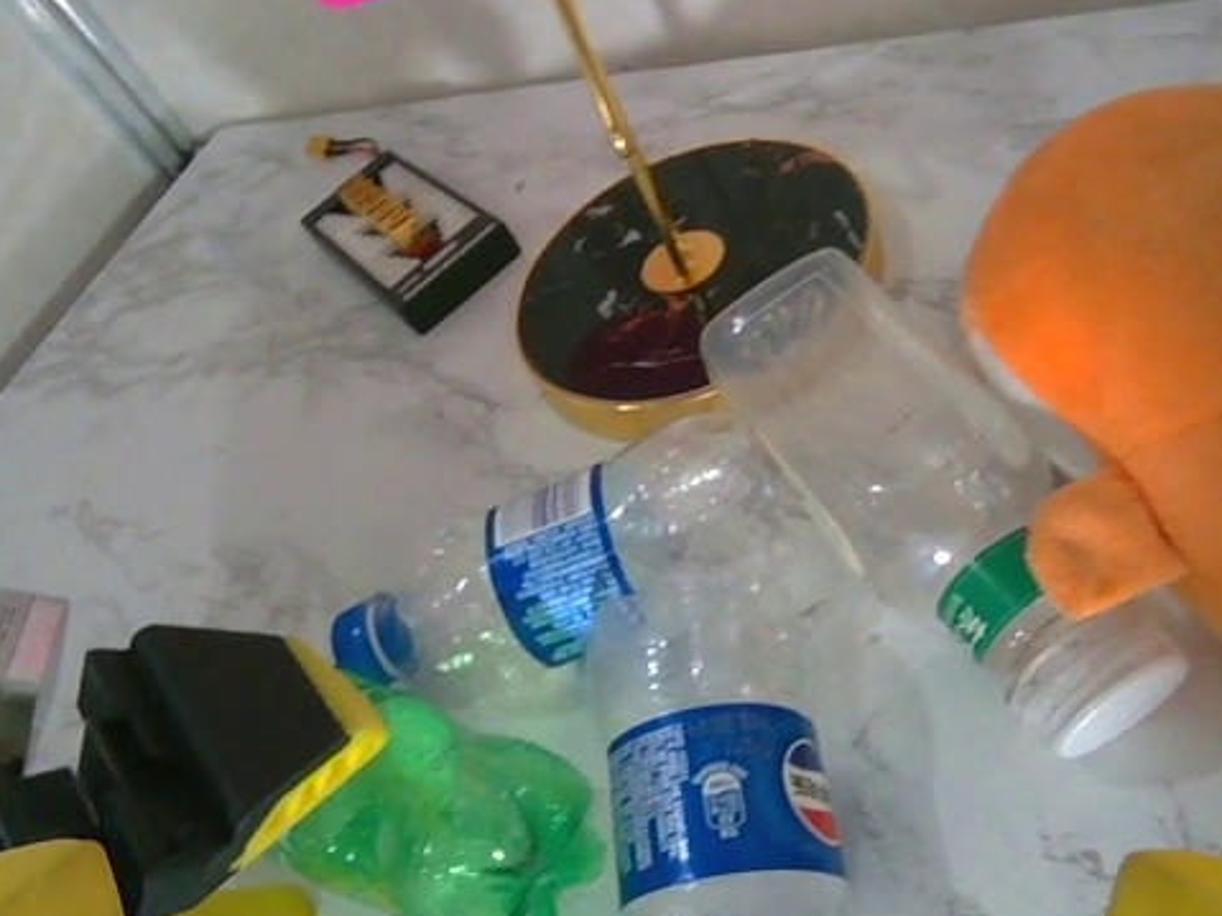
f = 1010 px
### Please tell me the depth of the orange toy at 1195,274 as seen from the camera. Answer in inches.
Looks like 9.2 in.

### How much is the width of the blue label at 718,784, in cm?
Looks like 5.2 cm.

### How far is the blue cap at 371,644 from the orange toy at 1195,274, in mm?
Best guess: 258 mm.

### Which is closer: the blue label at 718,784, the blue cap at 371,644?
I'd say the blue label.

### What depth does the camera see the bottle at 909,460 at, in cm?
The bottle at 909,460 sits about 28.0 cm away.

